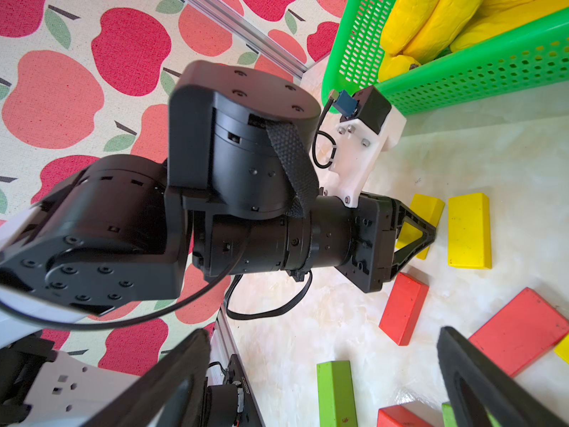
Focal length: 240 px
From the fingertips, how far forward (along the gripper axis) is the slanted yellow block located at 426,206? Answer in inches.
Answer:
6.3 inches.
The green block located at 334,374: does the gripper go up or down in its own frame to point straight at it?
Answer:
Down.
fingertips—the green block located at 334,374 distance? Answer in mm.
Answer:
216 millimetres.
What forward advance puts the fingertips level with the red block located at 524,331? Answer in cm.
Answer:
4.9 centimetres.
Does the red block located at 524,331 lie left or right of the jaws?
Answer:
Right.
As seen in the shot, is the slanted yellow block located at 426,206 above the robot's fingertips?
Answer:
Yes.
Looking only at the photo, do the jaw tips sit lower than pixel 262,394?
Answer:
No.
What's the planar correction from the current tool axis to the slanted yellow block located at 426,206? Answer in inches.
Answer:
Right by 4.3 inches / down by 0.9 inches.
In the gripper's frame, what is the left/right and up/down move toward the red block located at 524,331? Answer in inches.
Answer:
Right by 5.4 inches / down by 2.2 inches.
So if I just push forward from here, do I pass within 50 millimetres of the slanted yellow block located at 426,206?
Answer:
No.
